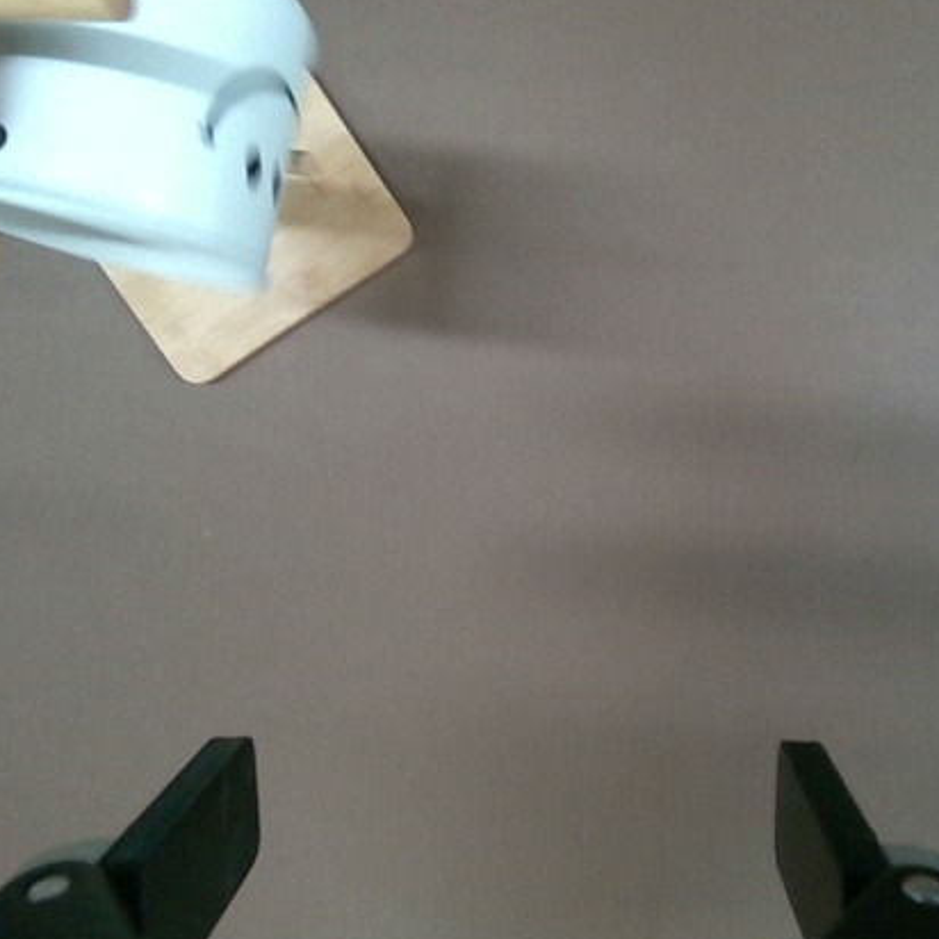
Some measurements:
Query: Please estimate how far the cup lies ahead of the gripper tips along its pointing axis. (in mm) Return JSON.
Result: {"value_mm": 75}
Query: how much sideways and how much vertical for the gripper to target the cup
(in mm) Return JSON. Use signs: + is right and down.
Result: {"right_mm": -109, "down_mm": -137}
